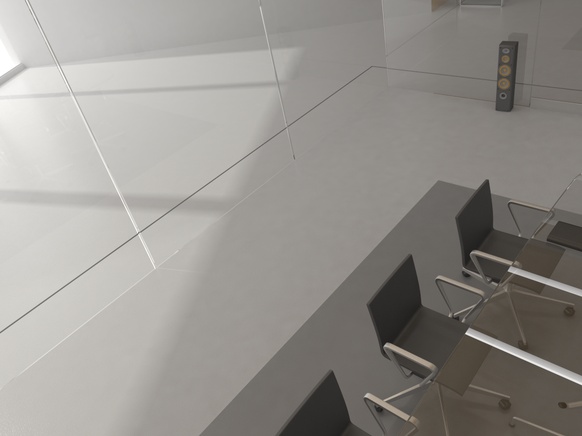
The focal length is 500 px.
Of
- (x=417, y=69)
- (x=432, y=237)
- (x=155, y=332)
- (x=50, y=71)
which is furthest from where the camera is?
(x=417, y=69)

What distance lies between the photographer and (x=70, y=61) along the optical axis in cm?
332

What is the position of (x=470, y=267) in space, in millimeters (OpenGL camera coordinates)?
(1096, -303, -3071)

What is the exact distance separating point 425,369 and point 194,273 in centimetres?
222

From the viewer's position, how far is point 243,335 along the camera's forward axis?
11.7ft

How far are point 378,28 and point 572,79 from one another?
2.13 m

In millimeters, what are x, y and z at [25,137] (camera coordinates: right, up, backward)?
(-1704, 517, -3240)

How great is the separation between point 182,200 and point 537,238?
2.80 m

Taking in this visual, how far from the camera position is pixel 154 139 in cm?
397

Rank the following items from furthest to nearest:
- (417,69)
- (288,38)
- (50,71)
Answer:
(417,69), (288,38), (50,71)

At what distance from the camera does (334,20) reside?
5.19 meters

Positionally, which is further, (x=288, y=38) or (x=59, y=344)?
(x=288, y=38)

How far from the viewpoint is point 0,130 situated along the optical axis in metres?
3.12

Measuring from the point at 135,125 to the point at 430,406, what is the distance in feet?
9.40

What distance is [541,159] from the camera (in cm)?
451

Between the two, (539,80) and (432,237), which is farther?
(539,80)

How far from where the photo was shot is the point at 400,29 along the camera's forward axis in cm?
576

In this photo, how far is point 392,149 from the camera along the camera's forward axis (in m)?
5.14

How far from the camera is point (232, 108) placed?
4.48 m

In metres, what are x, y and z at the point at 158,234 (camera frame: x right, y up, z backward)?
(-1.12, -0.14, -4.26)

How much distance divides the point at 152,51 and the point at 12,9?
0.98 metres

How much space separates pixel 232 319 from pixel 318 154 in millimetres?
2286
